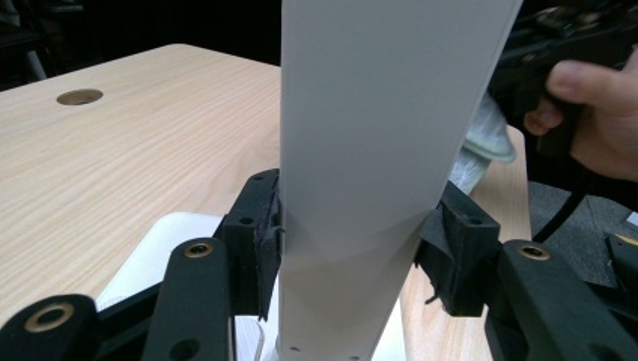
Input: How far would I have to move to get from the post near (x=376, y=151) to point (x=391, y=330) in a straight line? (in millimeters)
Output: ~155 mm
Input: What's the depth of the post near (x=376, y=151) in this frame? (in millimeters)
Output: ~75 mm
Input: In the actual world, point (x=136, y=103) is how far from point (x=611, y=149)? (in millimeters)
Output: ~478 mm
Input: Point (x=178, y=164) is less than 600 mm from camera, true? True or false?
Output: True
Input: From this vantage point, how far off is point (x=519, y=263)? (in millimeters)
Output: ~65 mm
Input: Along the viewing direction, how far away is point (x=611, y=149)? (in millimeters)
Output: ~239 mm
